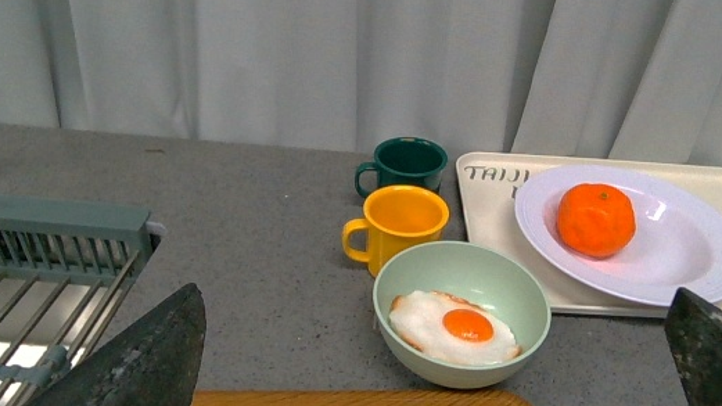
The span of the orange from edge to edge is 0.072m.
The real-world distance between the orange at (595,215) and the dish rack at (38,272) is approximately 0.583m.
